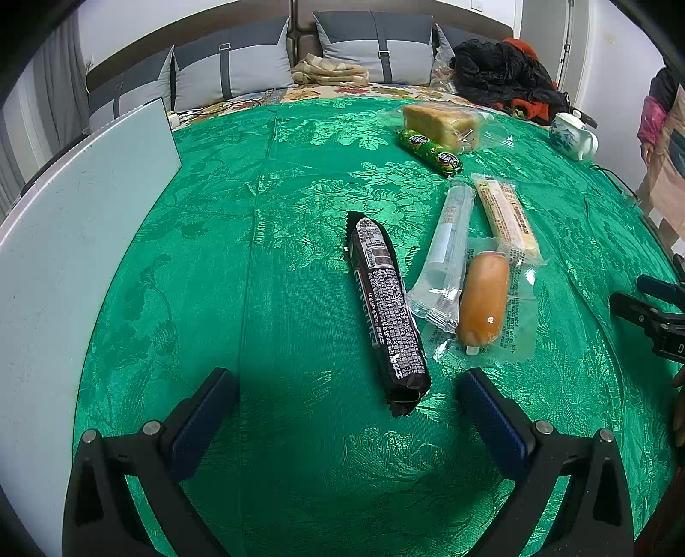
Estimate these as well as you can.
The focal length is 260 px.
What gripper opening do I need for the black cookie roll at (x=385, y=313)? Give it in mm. ~20 mm
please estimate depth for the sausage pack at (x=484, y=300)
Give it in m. ~0.115 m
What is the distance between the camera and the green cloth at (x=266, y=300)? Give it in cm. ~13.8 cm
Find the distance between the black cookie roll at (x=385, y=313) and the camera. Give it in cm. ~11.1 cm
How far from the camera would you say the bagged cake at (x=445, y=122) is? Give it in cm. ~21.8 cm
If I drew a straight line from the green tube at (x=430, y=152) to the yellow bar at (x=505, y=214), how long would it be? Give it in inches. ~4.1 in
